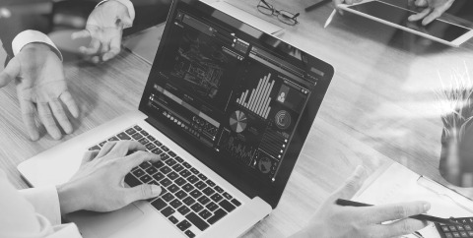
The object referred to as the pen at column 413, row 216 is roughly 6.1 inches long.
